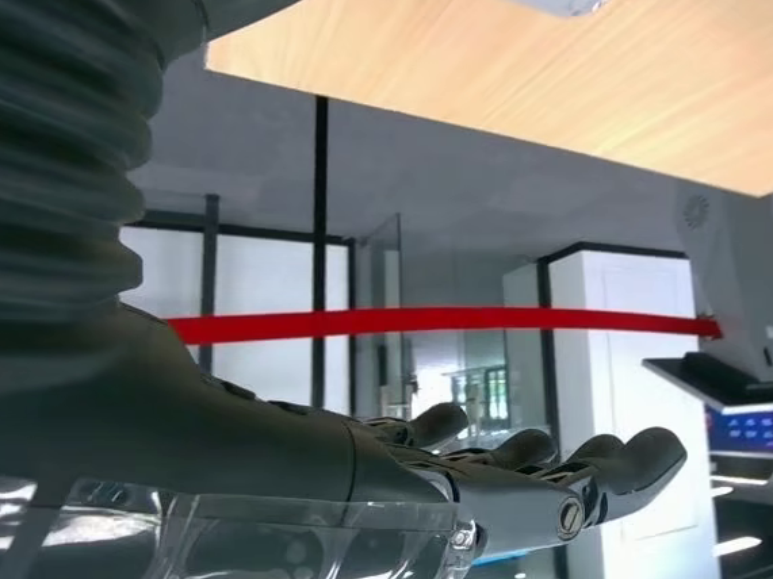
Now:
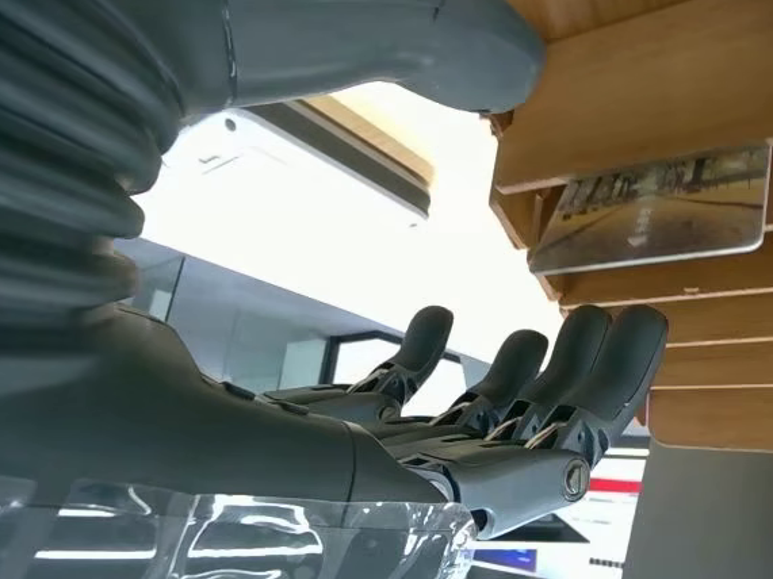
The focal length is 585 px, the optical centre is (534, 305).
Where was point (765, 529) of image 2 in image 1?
out of view
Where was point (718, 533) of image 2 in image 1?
out of view
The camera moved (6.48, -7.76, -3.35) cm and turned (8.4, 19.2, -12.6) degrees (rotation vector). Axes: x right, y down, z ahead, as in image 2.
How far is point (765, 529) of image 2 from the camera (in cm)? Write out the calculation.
In image 1: out of view, so can't triangulate
Depth ≈ 28.1 cm
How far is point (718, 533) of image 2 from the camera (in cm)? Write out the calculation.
In image 1: out of view, so can't triangulate
Depth ≈ 29.1 cm
